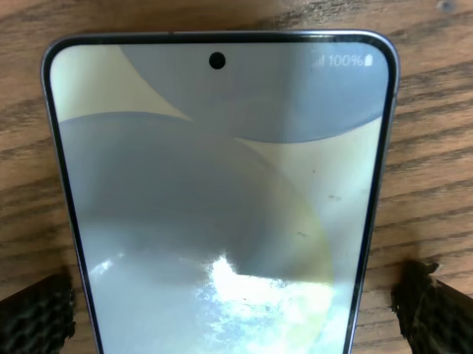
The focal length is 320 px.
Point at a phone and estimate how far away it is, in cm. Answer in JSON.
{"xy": [222, 126], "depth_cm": 7.1}
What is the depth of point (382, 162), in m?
0.074
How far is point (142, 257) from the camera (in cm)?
8.3
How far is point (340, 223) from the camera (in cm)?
7.9
